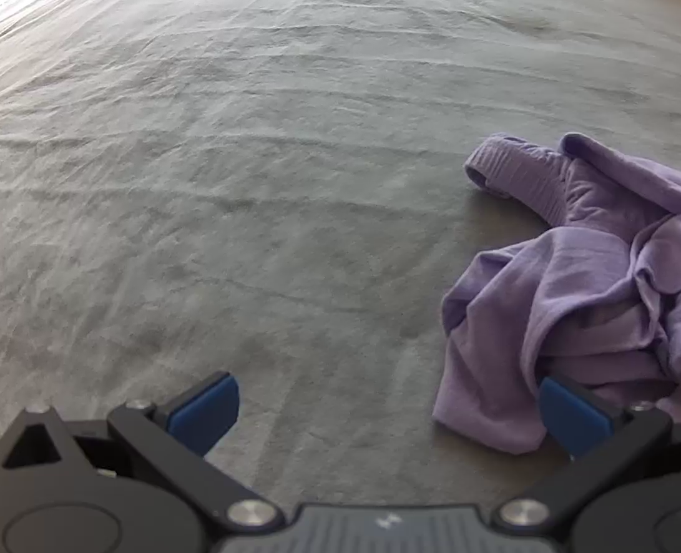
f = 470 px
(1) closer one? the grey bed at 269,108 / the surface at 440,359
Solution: the surface at 440,359
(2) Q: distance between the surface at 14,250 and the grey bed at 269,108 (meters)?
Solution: roughly 0.209 m
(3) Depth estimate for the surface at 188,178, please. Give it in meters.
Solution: roughly 0.283 m
